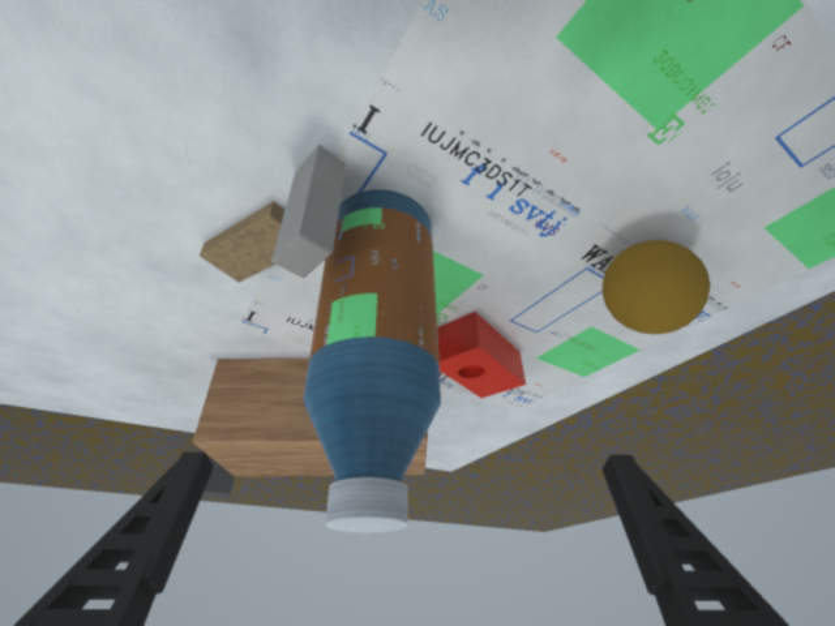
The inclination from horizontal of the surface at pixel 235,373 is 90 deg.
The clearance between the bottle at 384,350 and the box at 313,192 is 0.013 m.
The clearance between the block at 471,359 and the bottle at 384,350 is 0.073 m.
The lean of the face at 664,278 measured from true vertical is 27 deg.
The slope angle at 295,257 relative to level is 0 deg.
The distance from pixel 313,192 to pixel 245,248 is 0.080 m.
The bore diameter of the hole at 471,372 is 0.021 m.
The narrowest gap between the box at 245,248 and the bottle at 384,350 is 0.012 m.
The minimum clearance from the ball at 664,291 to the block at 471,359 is 0.085 m.
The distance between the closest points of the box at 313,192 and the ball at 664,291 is 0.160 m.
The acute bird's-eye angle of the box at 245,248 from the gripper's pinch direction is 33 deg.
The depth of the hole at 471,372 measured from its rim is 0.008 m.
